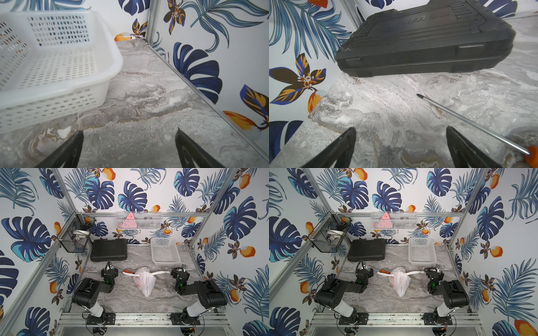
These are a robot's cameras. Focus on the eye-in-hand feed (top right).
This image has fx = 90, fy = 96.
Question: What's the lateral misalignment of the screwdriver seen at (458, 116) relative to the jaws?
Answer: That's 9.2cm to the right.

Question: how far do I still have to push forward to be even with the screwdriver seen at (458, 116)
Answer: Approximately 4.8cm.

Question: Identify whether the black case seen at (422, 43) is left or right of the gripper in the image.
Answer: My answer: right.

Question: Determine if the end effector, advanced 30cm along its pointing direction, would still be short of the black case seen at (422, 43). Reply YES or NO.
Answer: NO

